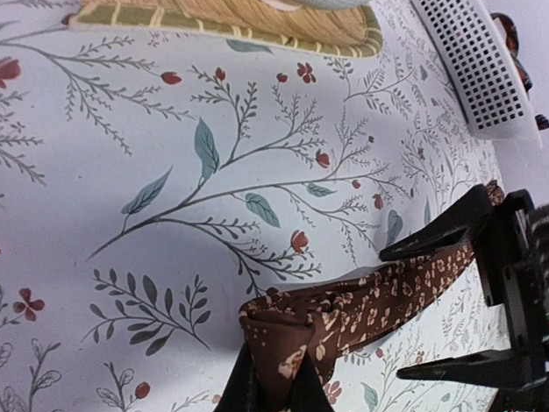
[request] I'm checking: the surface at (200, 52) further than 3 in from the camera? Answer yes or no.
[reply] yes
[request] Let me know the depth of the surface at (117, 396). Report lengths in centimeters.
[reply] 9.1 cm
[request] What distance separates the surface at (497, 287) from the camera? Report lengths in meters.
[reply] 0.159 m
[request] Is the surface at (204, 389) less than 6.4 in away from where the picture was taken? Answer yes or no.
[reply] yes
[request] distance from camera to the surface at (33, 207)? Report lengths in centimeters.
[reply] 8.7 cm
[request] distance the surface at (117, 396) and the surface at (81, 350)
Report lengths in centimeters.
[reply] 2.4 cm
